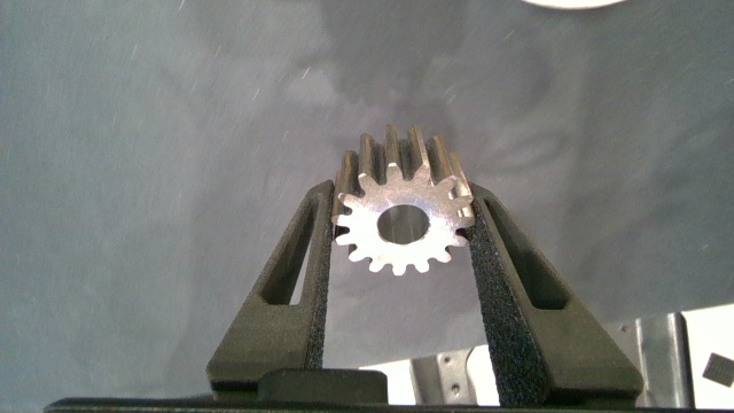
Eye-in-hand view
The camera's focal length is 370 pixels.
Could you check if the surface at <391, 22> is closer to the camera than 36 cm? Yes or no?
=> Yes.
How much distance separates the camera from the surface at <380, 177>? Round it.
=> 10 cm.
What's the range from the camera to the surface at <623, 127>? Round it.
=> 19 cm.
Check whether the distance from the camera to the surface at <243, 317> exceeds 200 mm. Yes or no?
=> No.
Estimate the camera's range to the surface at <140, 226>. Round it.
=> 21 cm.
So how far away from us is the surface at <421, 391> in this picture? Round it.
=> 38 cm.
